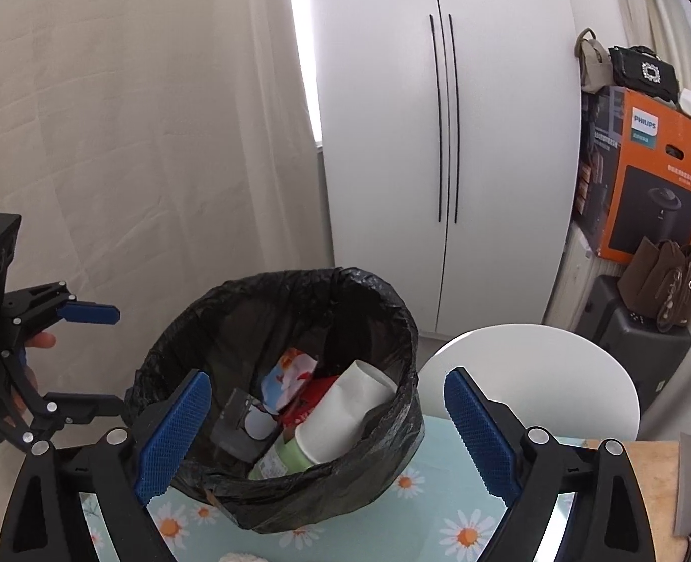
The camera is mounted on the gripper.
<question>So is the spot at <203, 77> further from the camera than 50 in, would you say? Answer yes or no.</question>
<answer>no</answer>
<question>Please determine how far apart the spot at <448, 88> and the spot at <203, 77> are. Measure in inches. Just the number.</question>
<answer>30.3</answer>
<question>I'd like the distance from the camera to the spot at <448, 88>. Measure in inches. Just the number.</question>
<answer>34.1</answer>
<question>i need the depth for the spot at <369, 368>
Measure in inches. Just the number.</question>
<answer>11.0</answer>
